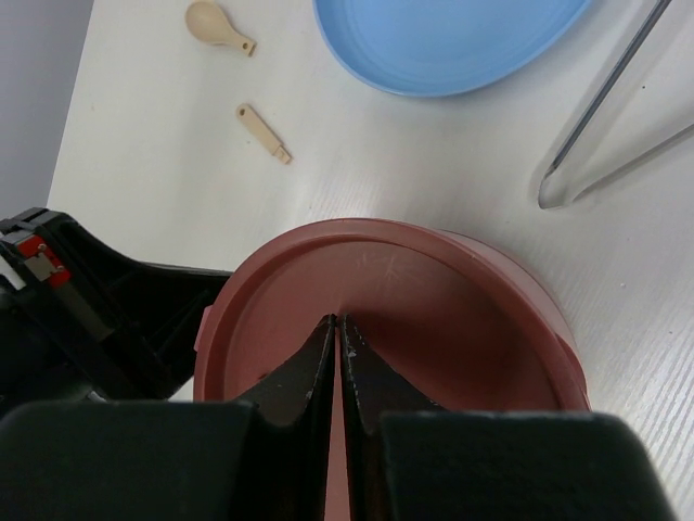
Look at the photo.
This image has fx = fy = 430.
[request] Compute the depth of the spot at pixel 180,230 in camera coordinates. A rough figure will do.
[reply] It's about 407 mm away.
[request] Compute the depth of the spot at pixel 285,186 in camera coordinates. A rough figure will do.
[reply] It's about 351 mm away.
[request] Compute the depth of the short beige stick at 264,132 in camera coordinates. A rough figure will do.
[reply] It's about 357 mm away.
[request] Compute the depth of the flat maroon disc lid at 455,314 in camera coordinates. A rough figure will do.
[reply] It's about 130 mm away.
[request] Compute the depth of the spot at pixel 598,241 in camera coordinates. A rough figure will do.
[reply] It's about 252 mm away.
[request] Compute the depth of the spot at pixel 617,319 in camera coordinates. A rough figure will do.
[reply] It's about 248 mm away.
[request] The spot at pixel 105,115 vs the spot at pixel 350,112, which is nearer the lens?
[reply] The spot at pixel 350,112, by the look of it.
